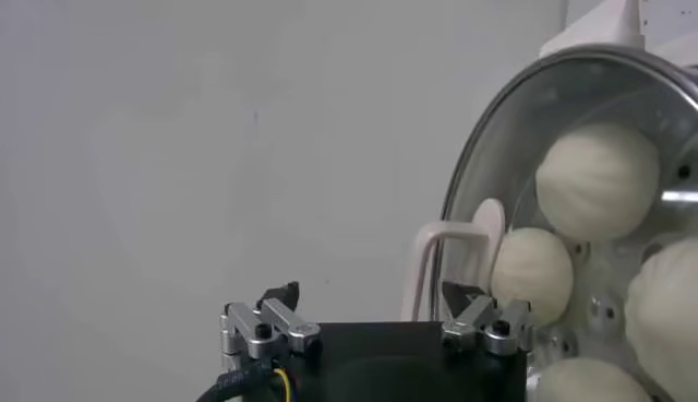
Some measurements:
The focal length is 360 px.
(1) What's the distance to pixel (255, 86) from the camera position? Report lengths in inches. Round it.
Solution: 20 in
(2) How far back is pixel (139, 19) relative to pixel (666, 363), as seen by the camera? Report lengths in inches. Round it.
Solution: 14 in
(3) Is pixel (316, 247) less than 10 in out from the lens? Reply YES or NO.
Solution: NO
